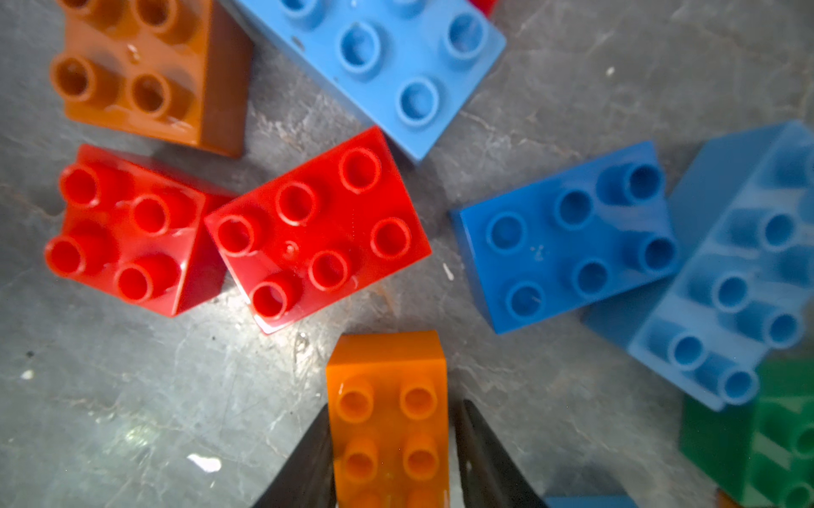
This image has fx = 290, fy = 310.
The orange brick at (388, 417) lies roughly 0.021 m from the fingertips.
